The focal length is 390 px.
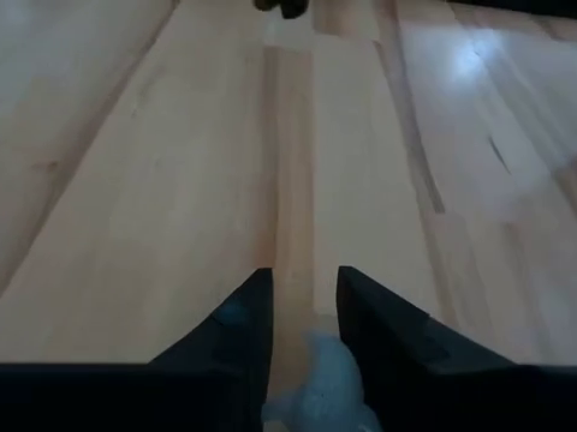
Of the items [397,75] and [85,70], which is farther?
[397,75]

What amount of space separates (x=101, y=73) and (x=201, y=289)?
5.50 inches

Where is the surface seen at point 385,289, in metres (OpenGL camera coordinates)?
(0.022, -0.017, -0.090)

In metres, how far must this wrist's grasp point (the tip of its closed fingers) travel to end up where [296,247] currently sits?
0.028

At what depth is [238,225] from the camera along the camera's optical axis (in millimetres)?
140

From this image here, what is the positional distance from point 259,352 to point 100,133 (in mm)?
132

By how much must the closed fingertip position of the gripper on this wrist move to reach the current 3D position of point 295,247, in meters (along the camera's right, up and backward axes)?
(-0.002, 0.008, -0.027)

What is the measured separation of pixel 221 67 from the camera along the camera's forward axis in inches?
8.42

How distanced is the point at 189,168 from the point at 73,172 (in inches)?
1.74

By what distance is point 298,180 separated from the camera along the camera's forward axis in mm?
160

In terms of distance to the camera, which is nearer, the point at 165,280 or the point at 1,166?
the point at 165,280

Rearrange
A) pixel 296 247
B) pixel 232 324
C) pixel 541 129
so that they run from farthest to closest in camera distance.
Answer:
pixel 541 129, pixel 296 247, pixel 232 324

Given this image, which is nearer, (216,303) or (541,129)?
(216,303)

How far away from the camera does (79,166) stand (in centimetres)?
14.8

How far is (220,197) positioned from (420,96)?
0.451ft

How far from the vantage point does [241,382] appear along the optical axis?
0.056 metres

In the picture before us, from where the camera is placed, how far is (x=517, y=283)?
140 millimetres

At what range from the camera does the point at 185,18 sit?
251mm

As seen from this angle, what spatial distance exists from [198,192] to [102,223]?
3.6 cm

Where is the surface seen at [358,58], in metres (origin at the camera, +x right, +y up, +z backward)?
(0.043, 0.098, -0.244)

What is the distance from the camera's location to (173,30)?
0.776 feet

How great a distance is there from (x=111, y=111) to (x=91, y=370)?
16.6 centimetres

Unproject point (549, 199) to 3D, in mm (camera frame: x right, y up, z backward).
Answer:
(114, 7, -175)

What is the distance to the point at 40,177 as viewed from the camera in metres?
0.141

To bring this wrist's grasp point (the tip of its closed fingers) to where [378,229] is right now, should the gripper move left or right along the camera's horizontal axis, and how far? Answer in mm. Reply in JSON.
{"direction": "right", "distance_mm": 29}

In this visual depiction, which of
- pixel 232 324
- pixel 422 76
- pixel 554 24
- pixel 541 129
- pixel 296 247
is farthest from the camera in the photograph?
pixel 554 24

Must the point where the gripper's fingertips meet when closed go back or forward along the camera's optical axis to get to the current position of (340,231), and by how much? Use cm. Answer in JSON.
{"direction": "forward", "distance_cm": 3.5}
